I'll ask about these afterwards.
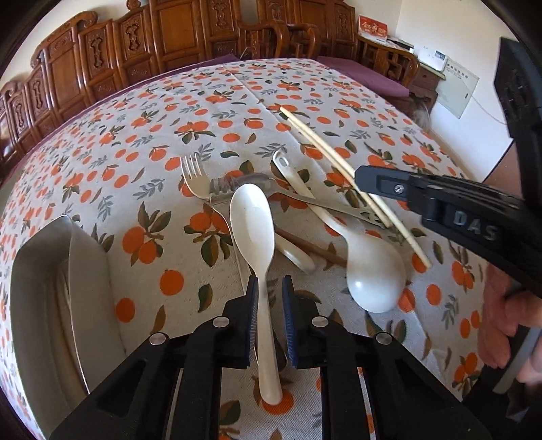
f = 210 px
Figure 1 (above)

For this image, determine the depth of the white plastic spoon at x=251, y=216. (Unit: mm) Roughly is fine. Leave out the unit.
152
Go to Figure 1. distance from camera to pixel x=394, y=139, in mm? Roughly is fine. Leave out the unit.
263
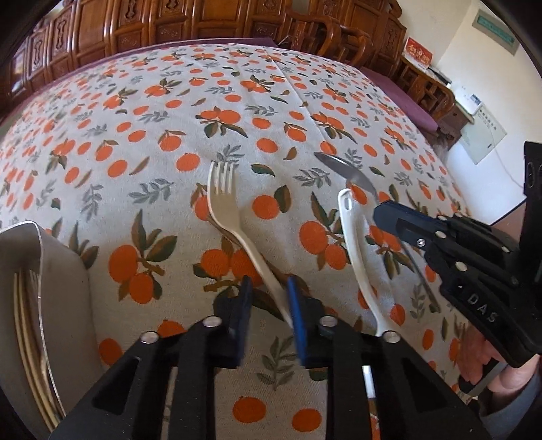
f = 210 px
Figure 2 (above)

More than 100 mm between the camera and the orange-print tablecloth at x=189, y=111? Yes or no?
yes
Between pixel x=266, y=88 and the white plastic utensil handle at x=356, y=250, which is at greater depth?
pixel x=266, y=88
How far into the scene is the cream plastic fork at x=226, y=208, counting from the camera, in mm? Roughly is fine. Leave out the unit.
145
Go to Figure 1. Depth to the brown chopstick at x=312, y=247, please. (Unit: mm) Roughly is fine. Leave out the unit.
164
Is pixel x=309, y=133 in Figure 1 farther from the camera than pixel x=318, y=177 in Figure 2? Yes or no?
yes
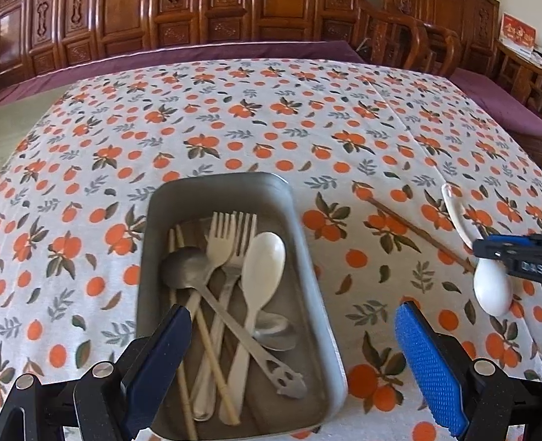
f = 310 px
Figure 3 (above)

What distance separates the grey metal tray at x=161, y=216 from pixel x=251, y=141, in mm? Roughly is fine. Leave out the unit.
186
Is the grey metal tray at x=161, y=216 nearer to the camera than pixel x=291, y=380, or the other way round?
pixel x=291, y=380
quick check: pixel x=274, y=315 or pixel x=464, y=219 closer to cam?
pixel x=274, y=315
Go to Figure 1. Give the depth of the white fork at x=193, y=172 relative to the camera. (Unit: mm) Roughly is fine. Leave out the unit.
196
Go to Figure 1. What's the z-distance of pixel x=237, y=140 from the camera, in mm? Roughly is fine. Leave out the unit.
231
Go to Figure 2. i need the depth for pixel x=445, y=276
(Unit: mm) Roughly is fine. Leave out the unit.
75
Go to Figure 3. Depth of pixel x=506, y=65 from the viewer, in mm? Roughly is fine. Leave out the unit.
1057
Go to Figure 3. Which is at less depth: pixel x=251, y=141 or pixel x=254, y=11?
pixel x=251, y=141
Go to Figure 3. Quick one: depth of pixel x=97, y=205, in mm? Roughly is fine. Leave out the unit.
316
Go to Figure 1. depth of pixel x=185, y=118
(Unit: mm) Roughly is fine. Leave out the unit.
265
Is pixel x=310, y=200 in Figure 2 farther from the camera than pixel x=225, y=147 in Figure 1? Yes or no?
no
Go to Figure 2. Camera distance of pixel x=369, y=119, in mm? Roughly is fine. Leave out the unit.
276
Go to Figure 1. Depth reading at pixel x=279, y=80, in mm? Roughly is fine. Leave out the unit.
353
